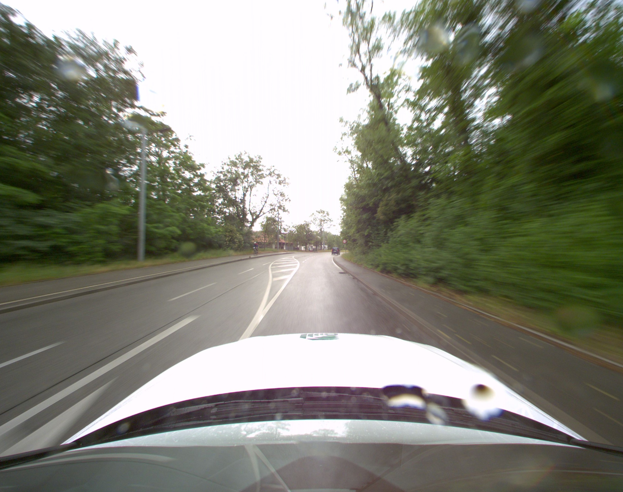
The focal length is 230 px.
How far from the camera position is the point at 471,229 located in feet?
20.3

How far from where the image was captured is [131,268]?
12.8 m

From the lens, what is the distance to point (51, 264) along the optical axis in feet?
32.4

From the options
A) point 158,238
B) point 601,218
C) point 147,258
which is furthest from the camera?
point 158,238

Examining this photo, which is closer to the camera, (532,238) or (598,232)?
(598,232)

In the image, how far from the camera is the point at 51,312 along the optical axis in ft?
17.4

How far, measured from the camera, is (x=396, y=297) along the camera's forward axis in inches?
253

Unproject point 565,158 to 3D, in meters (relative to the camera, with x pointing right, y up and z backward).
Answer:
(5.44, 1.84, -5.07)

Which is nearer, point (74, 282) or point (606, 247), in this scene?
point (606, 247)

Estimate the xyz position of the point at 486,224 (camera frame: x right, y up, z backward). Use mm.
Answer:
(4372, 493, -5964)

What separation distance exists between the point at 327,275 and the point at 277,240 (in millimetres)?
42951

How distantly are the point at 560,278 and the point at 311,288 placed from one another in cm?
632

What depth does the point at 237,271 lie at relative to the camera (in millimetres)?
13655

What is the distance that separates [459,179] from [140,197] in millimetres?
18316

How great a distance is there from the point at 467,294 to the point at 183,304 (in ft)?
23.2

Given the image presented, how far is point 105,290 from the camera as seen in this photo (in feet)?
25.5

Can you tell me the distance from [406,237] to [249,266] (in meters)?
10.7

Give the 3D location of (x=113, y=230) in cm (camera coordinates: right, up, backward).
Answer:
(-1082, 73, -1245)

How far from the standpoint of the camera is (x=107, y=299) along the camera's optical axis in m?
6.53

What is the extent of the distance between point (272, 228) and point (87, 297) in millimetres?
37099

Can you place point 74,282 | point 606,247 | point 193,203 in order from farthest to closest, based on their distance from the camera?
point 193,203, point 74,282, point 606,247

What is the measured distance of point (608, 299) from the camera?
3123 millimetres

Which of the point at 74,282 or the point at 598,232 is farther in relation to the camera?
the point at 74,282
